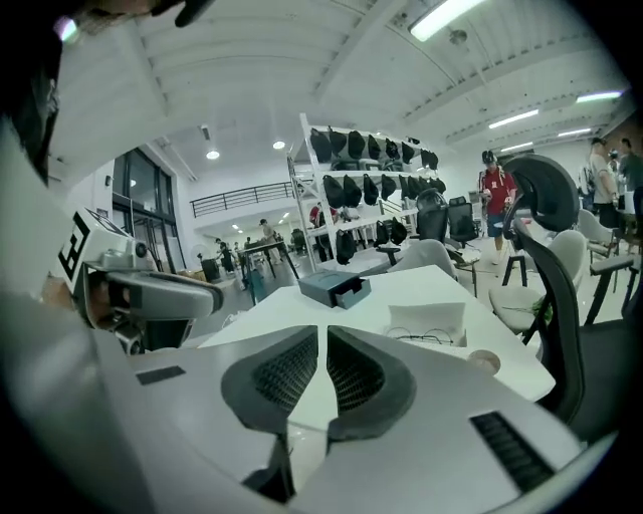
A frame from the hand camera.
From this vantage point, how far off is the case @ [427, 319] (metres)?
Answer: Around 0.275 m
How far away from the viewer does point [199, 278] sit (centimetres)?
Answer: Around 425.9 cm
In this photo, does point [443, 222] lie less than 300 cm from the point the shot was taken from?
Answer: Yes
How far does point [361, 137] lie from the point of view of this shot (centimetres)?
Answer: Around 110.8 cm
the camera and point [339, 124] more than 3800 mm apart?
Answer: No
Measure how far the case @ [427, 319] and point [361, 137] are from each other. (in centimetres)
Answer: Around 142.0 cm
